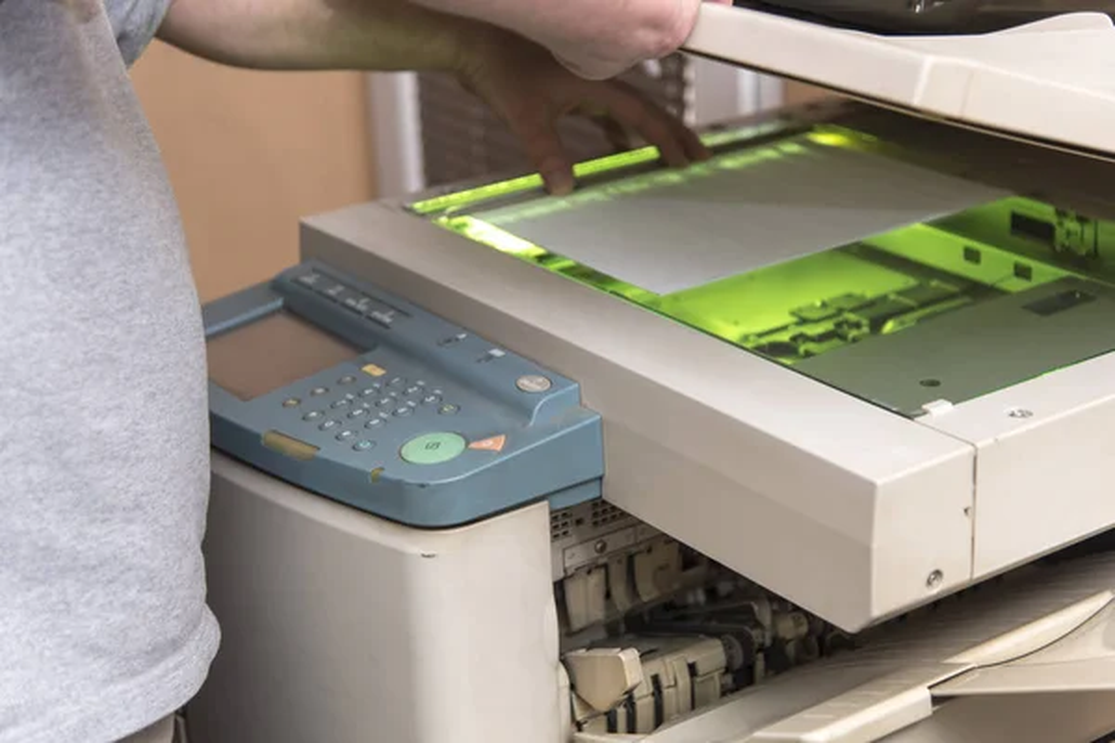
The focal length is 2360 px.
Estimate how far from the lens the control panel display screen at pixel 274,355 is.
(A) 6.85 metres
(B) 3.23 metres
(C) 0.72 metres
(D) 1.52 metres

(D)

Of the point at 818,407 and the white sheet of paper at pixel 736,212, which one is farther from the camera?
(A) the point at 818,407
(B) the white sheet of paper at pixel 736,212

(B)

Can you estimate how far the control panel display screen at pixel 274,355 is from the white sheet of paper at pixel 736,212?
(A) 0.21 metres
(B) 0.32 metres

(B)

So how far away from us is the blue control panel housing at pixel 406,411 in this picture?
(A) 2.41 metres
(B) 1.41 metres

(B)

